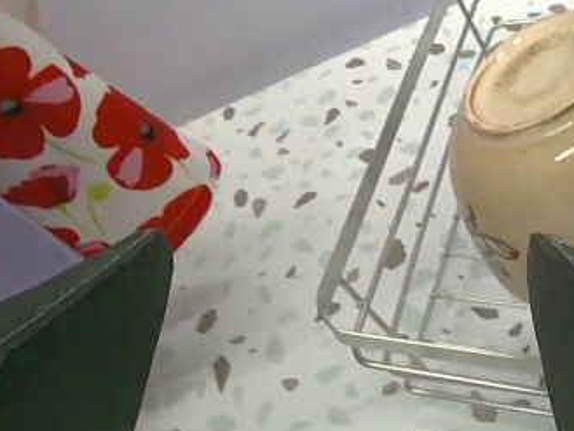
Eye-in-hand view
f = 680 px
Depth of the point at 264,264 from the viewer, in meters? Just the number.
0.508

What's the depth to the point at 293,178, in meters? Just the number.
0.553

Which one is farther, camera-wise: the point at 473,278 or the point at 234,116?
point at 234,116

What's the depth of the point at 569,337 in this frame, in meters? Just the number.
0.115

